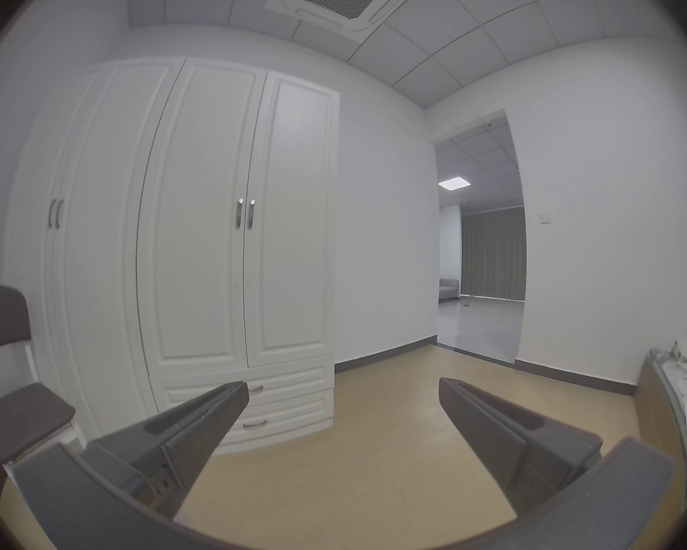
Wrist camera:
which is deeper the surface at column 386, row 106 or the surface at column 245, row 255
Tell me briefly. The surface at column 386, row 106.
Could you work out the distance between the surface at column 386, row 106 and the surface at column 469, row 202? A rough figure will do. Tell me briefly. approx 4.2 meters
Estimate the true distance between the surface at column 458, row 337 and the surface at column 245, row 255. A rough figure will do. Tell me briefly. Looks like 2.7 meters.
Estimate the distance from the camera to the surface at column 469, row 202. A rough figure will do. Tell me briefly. Estimated at 4.9 meters.
